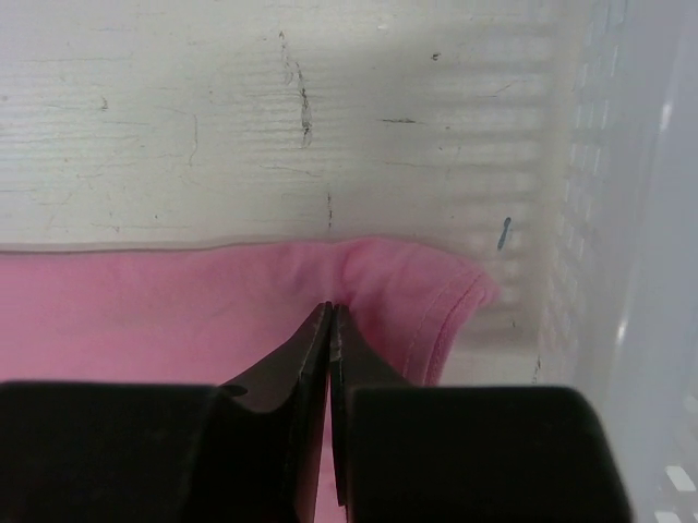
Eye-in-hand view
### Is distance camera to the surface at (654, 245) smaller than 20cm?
Yes

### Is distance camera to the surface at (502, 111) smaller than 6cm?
No

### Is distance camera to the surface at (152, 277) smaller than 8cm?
No

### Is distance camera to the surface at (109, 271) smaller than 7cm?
No

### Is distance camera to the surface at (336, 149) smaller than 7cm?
No

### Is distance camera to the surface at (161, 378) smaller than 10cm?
No

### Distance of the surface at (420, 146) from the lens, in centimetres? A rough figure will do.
14

